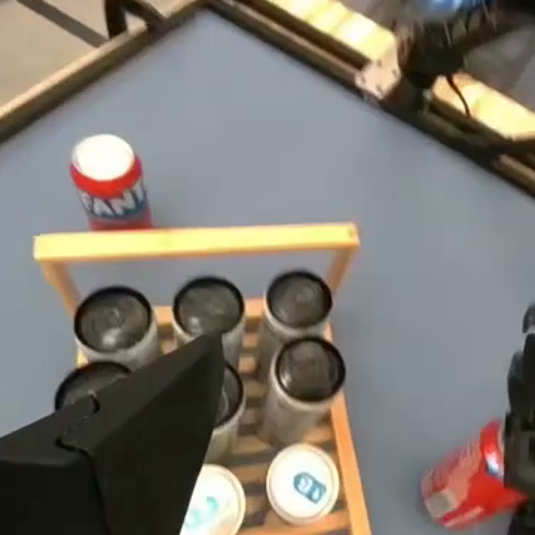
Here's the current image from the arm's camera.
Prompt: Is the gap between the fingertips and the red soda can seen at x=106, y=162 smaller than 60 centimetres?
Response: yes

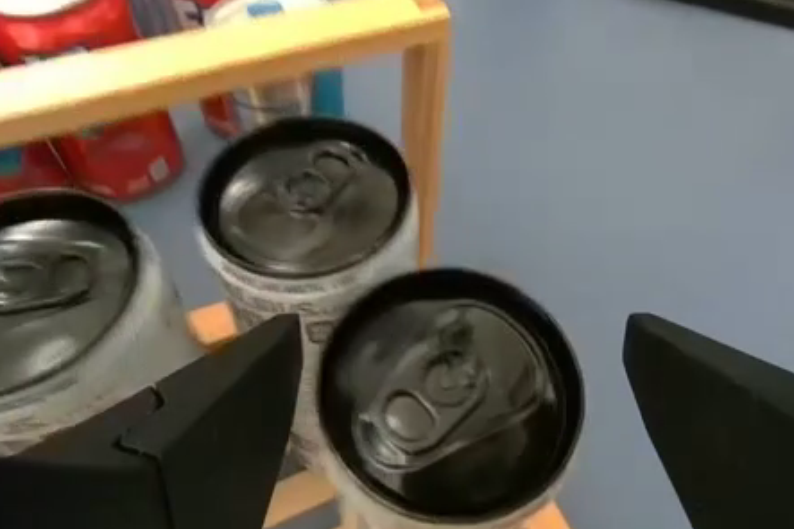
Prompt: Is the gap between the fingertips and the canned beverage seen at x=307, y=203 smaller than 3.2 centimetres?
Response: no

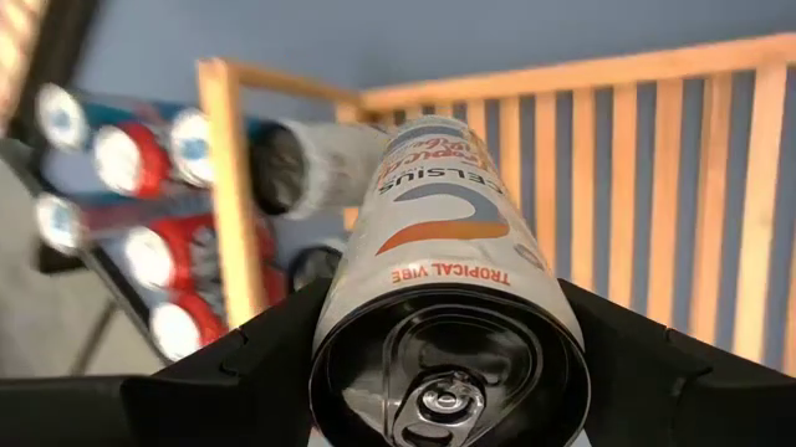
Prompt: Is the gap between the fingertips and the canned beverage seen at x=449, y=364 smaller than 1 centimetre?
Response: no

